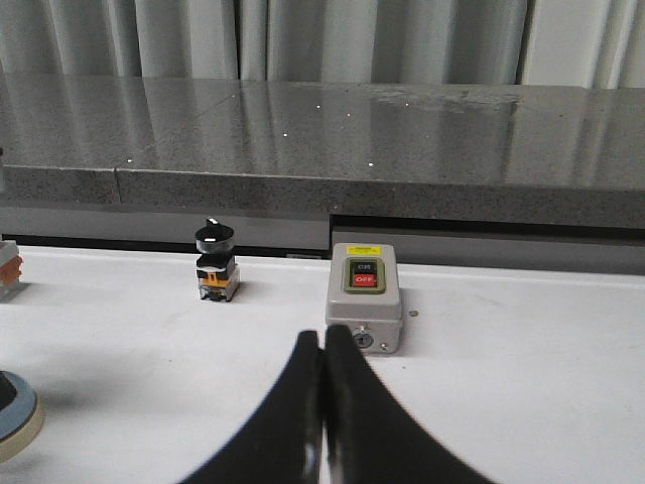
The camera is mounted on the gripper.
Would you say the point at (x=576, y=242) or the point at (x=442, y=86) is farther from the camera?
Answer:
The point at (x=442, y=86) is further away.
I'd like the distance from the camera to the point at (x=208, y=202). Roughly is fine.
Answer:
I'd estimate 516 mm.
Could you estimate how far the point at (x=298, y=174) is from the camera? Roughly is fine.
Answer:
Depth: 504 mm.
